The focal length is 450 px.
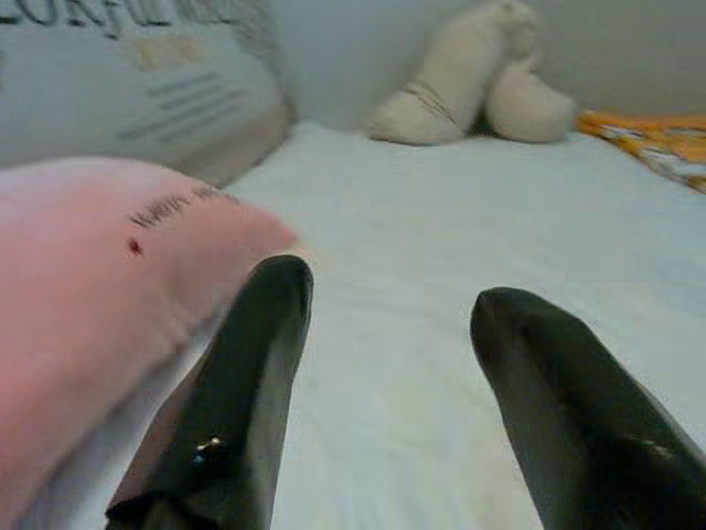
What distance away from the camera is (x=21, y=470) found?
21.1 centimetres

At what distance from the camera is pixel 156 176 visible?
0.358 m

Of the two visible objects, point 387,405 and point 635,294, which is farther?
point 635,294

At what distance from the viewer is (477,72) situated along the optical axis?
0.988 meters

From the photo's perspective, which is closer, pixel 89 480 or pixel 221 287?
pixel 89 480

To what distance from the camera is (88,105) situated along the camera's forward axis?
1.582 feet

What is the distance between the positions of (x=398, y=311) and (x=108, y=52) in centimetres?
45.4

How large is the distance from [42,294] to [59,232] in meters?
0.051

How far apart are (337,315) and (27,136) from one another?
32.9 centimetres

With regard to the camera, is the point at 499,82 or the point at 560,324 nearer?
the point at 560,324

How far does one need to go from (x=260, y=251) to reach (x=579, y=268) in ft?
1.158

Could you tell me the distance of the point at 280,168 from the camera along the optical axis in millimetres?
833

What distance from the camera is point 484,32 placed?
3.177ft

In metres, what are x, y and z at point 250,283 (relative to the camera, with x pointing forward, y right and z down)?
(0.092, -0.021, 0.004)

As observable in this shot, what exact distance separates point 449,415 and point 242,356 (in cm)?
26.9

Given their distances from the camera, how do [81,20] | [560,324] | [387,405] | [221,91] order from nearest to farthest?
[560,324] < [387,405] < [81,20] < [221,91]

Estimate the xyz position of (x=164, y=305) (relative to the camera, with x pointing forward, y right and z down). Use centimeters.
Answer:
(29.0, -12.0, 2.7)

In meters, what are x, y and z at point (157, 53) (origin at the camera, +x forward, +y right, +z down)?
(0.611, -0.265, -0.286)

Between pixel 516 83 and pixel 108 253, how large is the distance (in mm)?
975

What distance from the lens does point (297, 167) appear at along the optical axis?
0.840m

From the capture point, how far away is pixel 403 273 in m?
0.485

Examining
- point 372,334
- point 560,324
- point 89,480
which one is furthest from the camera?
point 372,334

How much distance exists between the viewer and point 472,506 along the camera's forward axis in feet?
0.819
